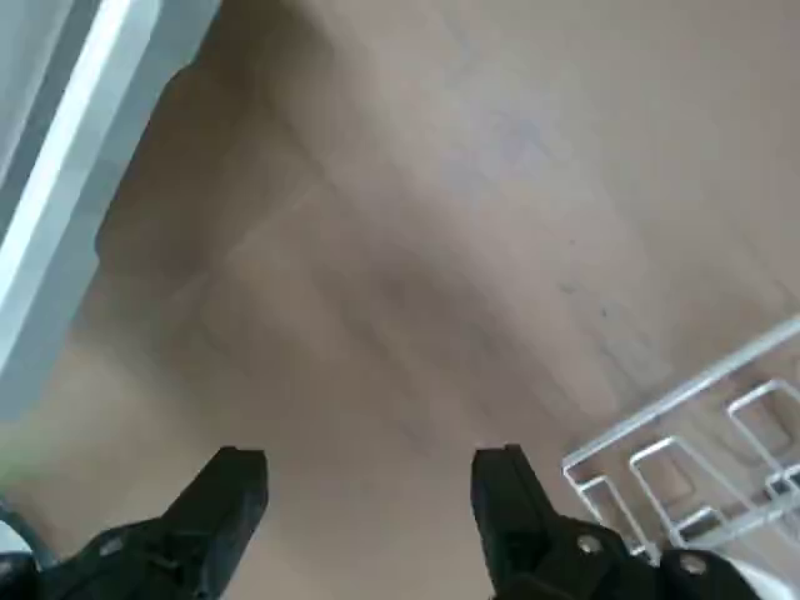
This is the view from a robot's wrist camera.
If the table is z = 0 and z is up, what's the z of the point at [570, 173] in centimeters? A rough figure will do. 0 cm.
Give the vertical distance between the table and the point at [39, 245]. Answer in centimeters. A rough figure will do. 25 cm.
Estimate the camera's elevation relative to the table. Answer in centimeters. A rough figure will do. 39 cm.
